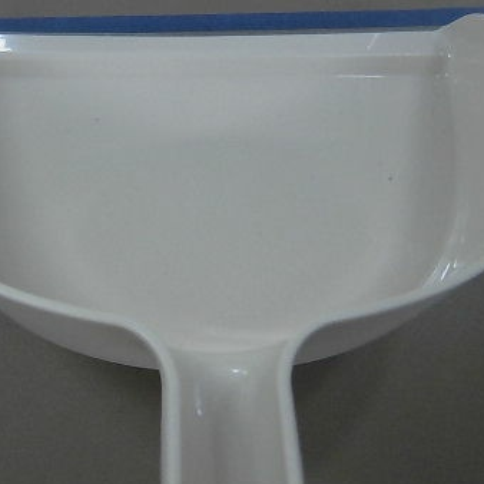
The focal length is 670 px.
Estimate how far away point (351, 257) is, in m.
0.26
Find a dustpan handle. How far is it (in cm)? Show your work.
Pixel: (231, 448)
Edges: (163, 442), (297, 442)
Span in pixels = 297 - 163 = 134 px
Actual span ~ 2.8 cm
Distance from the camera = focal length * actual span / span in pixels = 670 * 2.8 / 134 = 14.0 cm
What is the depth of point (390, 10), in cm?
33.2
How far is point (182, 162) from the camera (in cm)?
27.8
